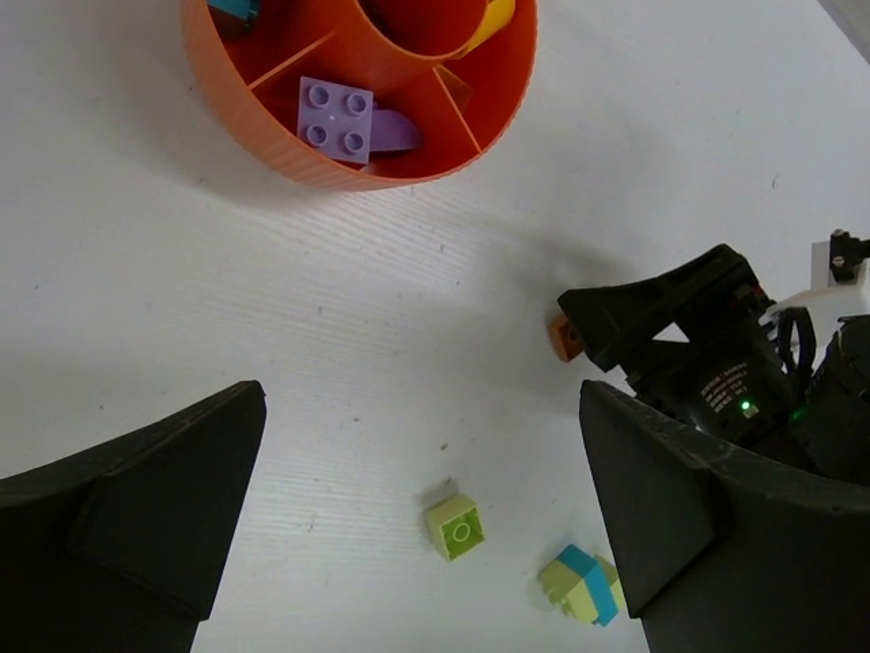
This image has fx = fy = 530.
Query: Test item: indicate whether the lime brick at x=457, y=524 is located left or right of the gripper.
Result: right
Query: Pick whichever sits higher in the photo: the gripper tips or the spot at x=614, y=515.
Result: the gripper tips
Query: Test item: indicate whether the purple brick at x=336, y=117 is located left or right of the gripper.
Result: left
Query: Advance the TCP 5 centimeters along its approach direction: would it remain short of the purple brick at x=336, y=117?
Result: yes
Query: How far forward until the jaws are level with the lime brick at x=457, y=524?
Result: 1.8 inches
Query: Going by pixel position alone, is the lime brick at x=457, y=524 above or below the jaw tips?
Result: below
